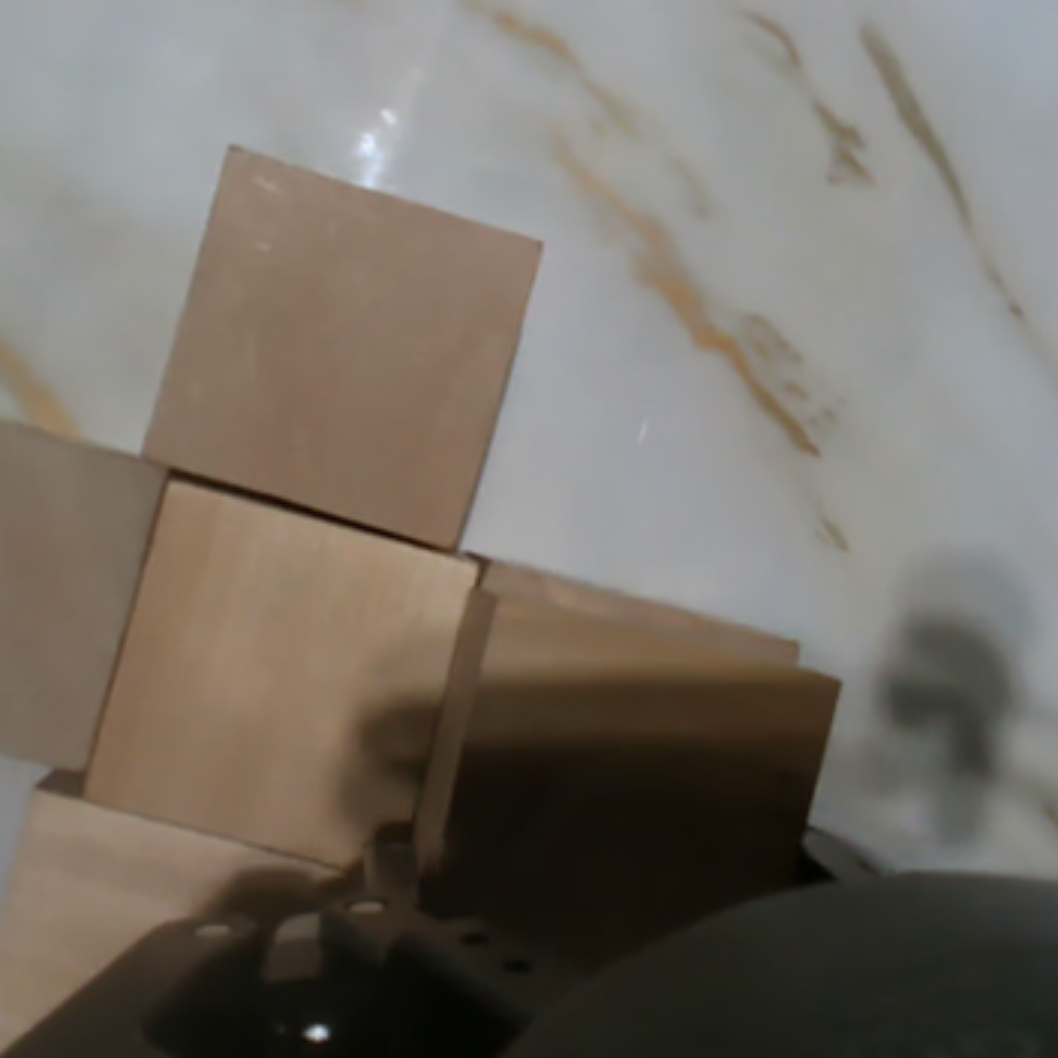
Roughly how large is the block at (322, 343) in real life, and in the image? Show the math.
True size: about 5.8 cm
Edges: (187, 303), (501, 396)
Size in the image = sqrt((501 - 187)^2 + (396 - 303)^2) = 327 px
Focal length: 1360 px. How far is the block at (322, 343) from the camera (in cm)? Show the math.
Distance = focal length * true size / size in the image = 1360 * 5.8 / 327 = 24.1 cm
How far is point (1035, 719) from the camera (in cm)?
30.3
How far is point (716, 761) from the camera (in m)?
0.188
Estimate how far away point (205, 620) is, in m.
0.243
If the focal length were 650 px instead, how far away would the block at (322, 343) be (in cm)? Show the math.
Distance = focal length * true size / size in the image = 650 * 5.8 / 327 = 11.5 cm
